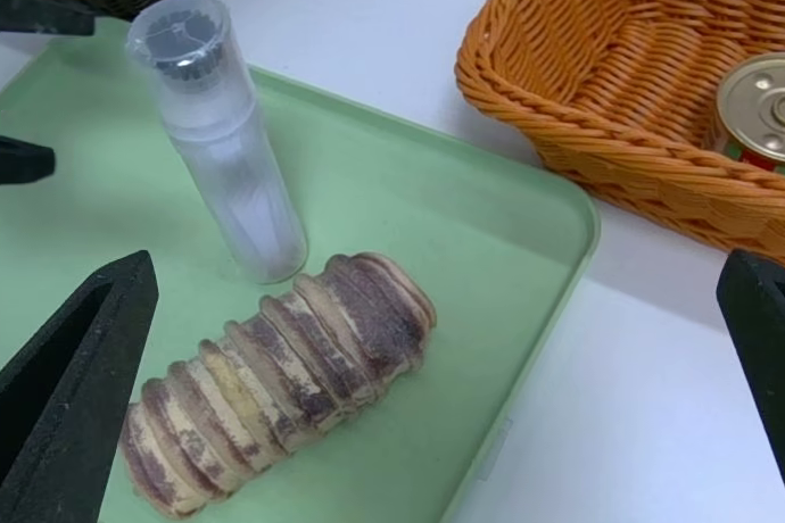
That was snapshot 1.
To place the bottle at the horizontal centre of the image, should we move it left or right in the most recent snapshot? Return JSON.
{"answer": "right"}

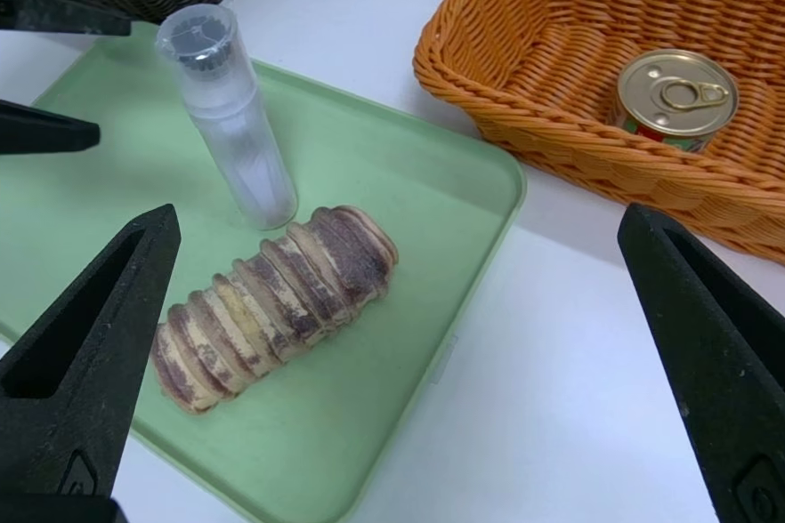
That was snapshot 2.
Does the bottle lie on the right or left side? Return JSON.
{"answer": "left"}

